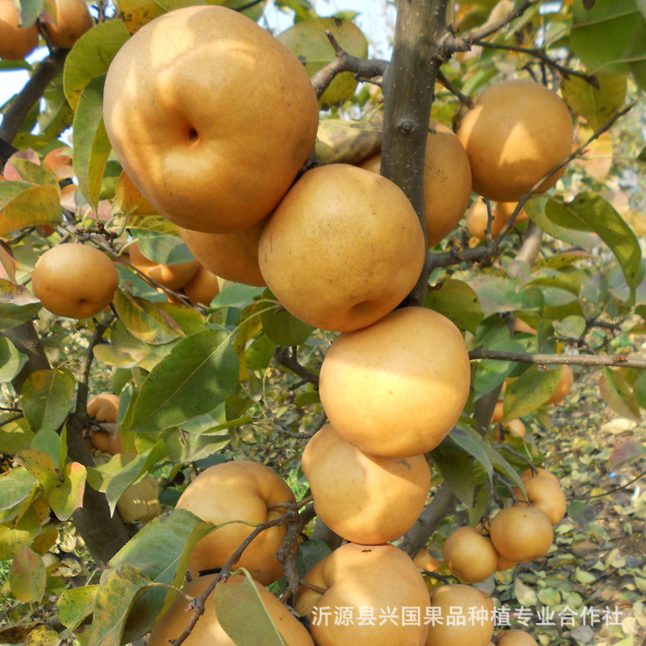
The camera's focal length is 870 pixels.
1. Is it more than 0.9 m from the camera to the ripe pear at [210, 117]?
no
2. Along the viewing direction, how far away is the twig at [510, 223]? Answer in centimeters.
approximately 47.1 cm
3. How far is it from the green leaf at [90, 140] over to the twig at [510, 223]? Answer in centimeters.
approximately 22.9 cm
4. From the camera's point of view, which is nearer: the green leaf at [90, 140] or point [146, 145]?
point [146, 145]
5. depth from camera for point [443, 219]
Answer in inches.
approximately 18.2 in
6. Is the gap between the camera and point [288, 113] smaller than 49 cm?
yes
